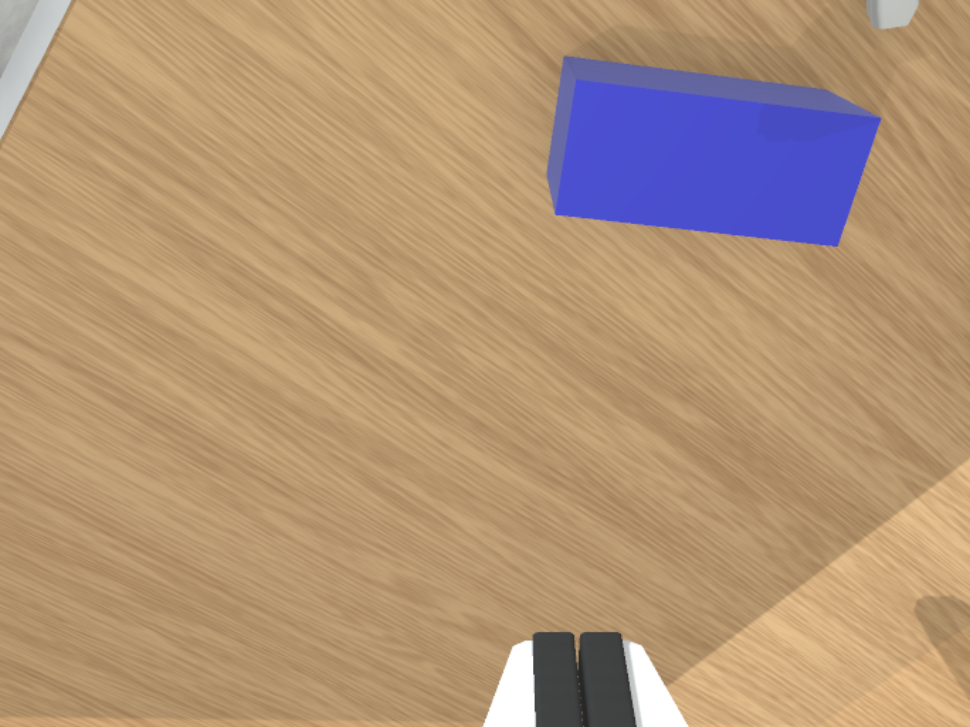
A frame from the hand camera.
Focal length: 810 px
**what depth is point 163,651 at
(1) 24.4 centimetres
(2) 13.7 centimetres
(3) 43.6 centimetres**
3

**Which is closer to the hand's fingertips, the block or point 38,312?
(1) point 38,312
(2) the block**
2

**Does the end effector need a leftward or rightward shift to align with point 80,496?
(1) left
(2) right**
1

